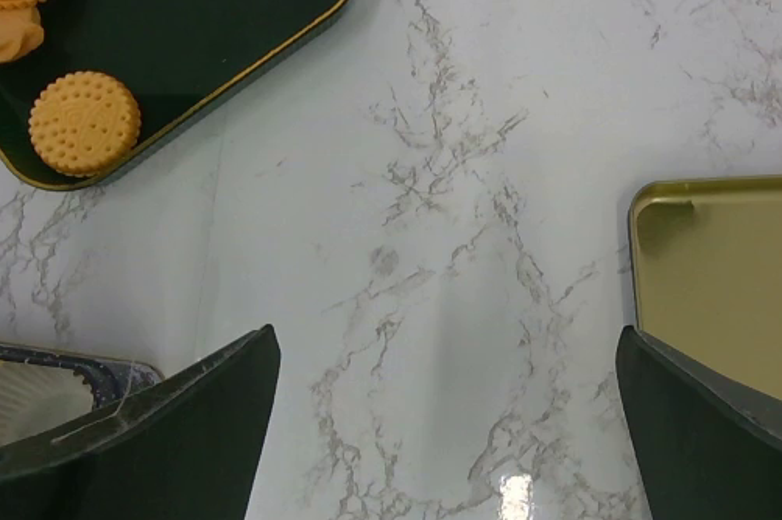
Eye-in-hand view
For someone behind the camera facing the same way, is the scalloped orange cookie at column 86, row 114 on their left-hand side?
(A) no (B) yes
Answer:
(B) yes
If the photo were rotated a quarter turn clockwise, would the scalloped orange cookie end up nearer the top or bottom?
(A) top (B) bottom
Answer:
(A) top
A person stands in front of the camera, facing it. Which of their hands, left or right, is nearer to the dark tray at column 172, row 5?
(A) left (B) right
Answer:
(B) right
